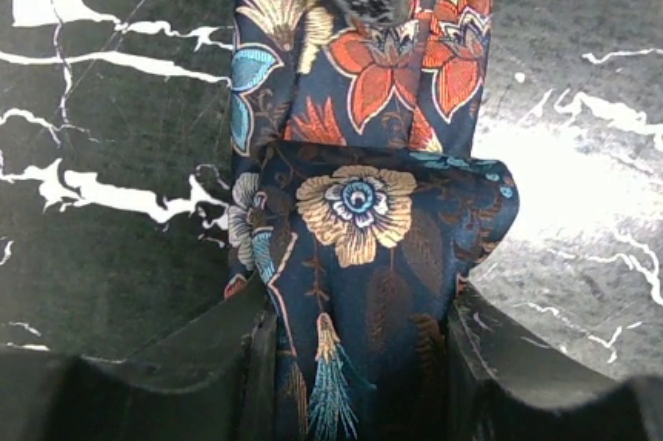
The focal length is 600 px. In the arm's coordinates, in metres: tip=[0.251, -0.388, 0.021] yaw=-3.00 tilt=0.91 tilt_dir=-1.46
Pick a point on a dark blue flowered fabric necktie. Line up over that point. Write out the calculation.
Dark blue flowered fabric necktie: pixel (365, 211)
Going straight down, the gripper lands at: (371, 267)
Offset right in the picture ≈ -0.002 m
Offset up in the picture ≈ 0.013 m
Picture right, in the arm's axes = (cos(yaw), sin(yaw)) = (cos(-3.00), sin(-3.00)) = (-0.990, -0.141)
Picture up, in the arm's axes = (-sin(yaw), cos(yaw)) = (0.141, -0.990)
Move = offset right × picture right + offset up × picture up = -0.002 × (-0.990, -0.141) + 0.013 × (0.141, -0.990) = (0.004, -0.013) m
Goal = tip + move = (0.251, -0.388) + (0.004, -0.013) = (0.255, -0.401) m
Distance to move = √(0.004² + (-0.013)²) = 0.014 m
Already lined up (within 0.02 m)? 0.014 < 0.02, so yes
